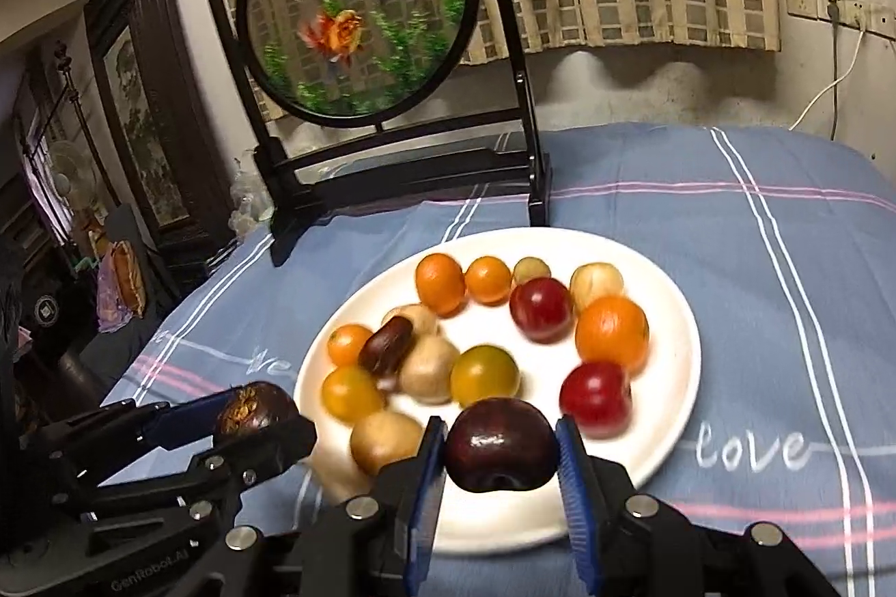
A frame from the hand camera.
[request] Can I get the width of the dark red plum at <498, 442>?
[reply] 3.0cm.
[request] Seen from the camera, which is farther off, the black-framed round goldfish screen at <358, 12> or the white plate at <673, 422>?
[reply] The black-framed round goldfish screen.
